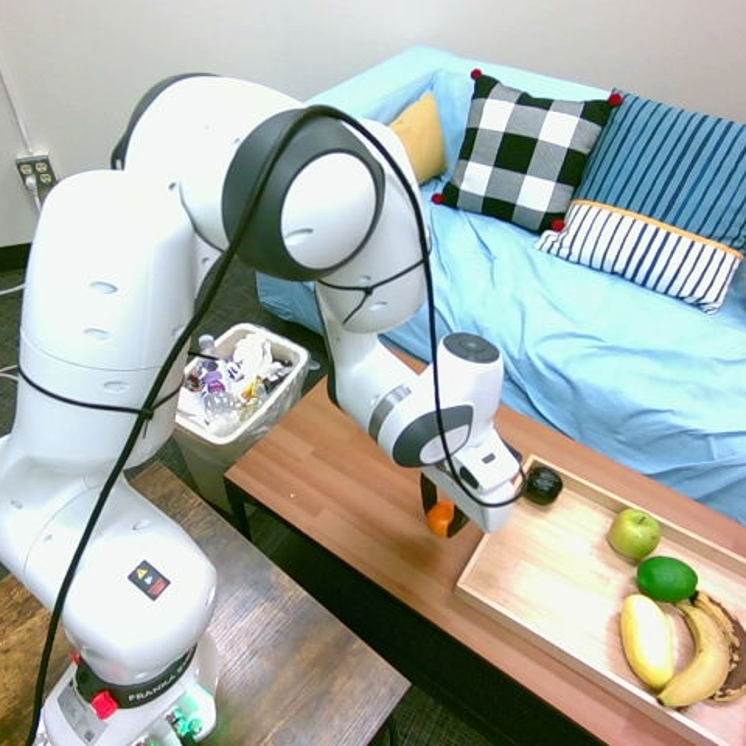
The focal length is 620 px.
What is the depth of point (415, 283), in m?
0.508
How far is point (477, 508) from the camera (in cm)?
80.9
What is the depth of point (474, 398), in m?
0.714
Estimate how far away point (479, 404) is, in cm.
72.1
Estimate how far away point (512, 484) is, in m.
0.788
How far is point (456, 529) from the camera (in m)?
0.897
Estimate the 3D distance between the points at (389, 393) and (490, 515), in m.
0.220
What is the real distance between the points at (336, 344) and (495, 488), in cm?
28.6
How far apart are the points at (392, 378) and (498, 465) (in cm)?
18.3
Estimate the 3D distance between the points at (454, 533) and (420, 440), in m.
0.297
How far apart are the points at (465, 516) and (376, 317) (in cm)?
46.1
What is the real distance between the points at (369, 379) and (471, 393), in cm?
11.9
